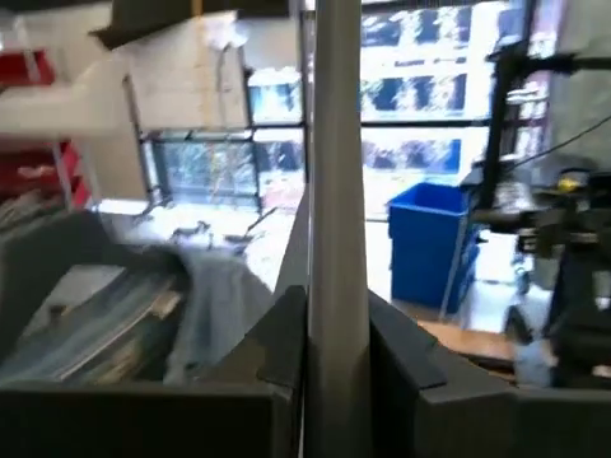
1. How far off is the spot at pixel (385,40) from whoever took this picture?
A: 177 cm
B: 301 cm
B
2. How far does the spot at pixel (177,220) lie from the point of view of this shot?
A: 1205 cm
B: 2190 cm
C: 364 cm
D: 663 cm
C
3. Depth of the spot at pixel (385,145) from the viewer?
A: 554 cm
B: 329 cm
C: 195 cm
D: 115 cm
B
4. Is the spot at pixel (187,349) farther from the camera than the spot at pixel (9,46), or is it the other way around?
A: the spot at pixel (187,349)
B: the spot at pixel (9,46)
B
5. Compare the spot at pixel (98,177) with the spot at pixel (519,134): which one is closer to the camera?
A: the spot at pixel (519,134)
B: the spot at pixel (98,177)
A
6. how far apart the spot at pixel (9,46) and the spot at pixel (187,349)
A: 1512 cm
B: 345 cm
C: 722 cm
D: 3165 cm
B
